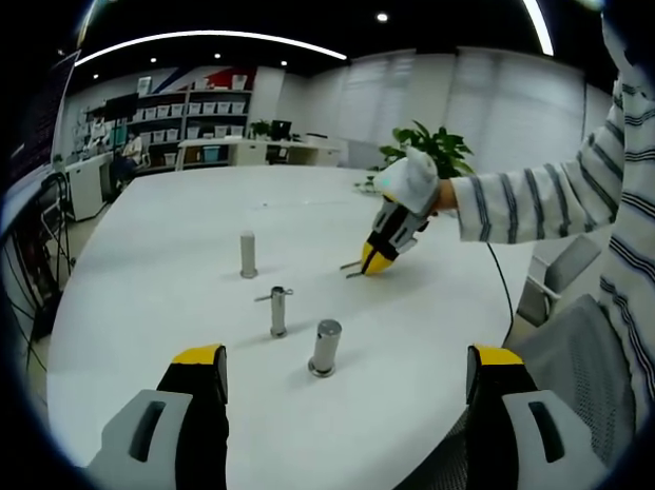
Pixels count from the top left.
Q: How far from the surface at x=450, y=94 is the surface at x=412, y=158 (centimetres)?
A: Looks like 292.8 centimeters.
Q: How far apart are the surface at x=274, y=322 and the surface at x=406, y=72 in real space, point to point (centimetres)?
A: 372.3 centimeters
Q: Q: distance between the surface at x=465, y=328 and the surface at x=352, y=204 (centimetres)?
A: Best guess: 50.6 centimeters.
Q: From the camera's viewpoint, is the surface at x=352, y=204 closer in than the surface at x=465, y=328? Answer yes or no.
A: no
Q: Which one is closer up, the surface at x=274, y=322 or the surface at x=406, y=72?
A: the surface at x=274, y=322
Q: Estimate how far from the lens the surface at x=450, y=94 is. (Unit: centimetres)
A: It's roughly 203.1 centimeters from the lens.
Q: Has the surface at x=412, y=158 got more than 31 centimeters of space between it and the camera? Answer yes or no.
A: no
